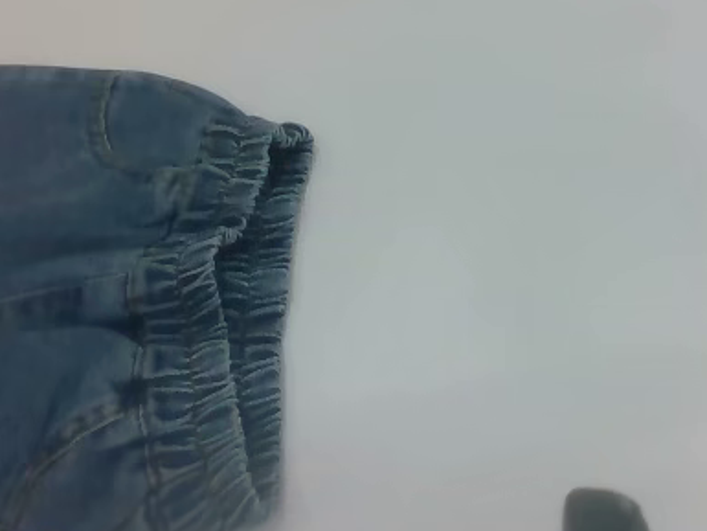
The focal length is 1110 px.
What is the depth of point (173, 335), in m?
0.53
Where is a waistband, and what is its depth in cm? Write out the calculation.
Location: (219, 340)
Edge pixels: (137, 321), (279, 335)
Apparent span = √((279 − 137)² + (335 − 321)²) = 143 px
Physical span ≈ 7.1 cm
Depth = focal length × physical span / apparent span = 1110 × 7.1 / 143 = 55.1 cm
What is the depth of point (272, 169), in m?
0.58
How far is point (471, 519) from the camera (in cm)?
46.0
